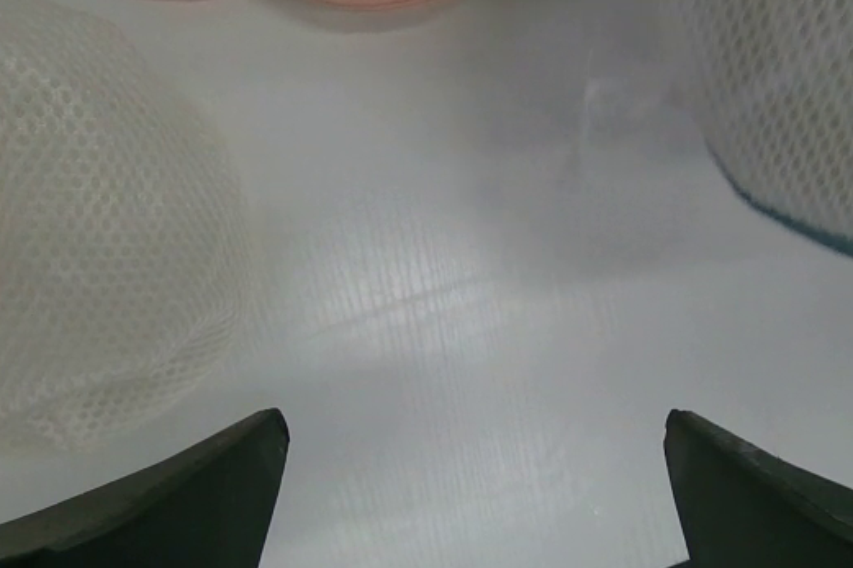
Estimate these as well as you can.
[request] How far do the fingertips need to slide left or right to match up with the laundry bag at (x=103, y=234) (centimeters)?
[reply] For the laundry bag at (x=103, y=234): 12.0 cm left.
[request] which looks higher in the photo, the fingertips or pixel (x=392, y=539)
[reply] The fingertips are higher in the photo.
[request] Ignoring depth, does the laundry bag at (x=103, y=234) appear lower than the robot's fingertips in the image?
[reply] No.
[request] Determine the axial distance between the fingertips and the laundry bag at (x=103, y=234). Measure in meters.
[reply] 0.076 m or so.
